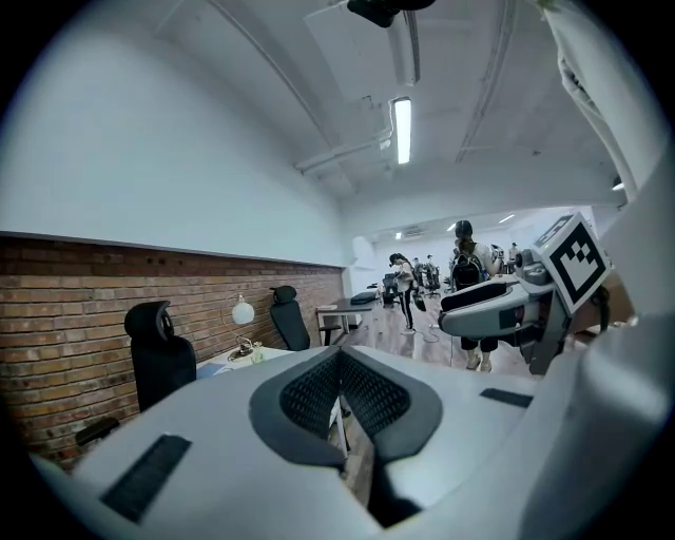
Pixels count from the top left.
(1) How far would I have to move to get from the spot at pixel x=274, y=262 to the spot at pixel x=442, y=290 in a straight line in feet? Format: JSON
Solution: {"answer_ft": 18.9}
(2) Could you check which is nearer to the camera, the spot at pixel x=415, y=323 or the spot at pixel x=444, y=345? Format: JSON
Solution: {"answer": "spot at pixel x=444, y=345"}
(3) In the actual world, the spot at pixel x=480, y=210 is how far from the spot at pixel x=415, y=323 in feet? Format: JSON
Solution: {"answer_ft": 9.3}
